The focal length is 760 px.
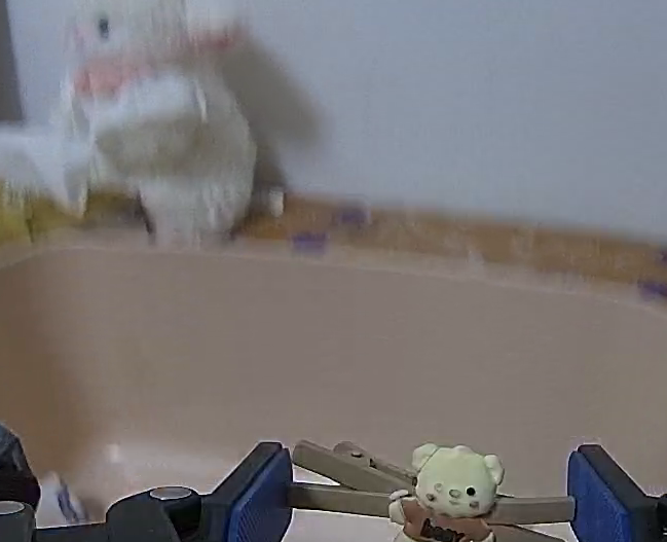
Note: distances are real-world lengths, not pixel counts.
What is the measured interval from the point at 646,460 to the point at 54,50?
24.41 inches

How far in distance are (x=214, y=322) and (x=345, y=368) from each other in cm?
6.0

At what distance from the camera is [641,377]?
0.861 feet

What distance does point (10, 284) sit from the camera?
32.1 centimetres

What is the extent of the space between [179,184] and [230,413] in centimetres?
23.8

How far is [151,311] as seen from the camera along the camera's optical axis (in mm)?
333

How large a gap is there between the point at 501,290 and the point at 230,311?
11.3 cm

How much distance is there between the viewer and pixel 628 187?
538mm

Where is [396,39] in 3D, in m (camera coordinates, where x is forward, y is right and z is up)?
(0.553, 0.044, 0.172)

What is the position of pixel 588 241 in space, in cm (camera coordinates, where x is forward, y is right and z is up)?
(55.0, 18.9, 2.3)

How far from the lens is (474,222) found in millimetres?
584

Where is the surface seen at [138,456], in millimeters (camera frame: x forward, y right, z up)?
(369, -99, -91)

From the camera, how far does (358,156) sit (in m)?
0.611

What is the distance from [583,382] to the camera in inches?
10.98

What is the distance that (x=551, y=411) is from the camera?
11.42 inches

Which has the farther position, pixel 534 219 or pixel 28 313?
pixel 534 219

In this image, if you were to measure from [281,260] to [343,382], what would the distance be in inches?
2.29

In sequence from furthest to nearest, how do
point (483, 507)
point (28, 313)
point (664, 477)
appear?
1. point (28, 313)
2. point (664, 477)
3. point (483, 507)

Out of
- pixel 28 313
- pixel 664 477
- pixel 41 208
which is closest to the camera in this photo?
pixel 664 477

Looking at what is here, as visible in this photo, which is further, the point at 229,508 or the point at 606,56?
the point at 606,56

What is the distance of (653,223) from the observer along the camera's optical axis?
1.784 feet

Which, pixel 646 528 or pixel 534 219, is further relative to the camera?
pixel 534 219

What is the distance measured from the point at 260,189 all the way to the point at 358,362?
369 mm
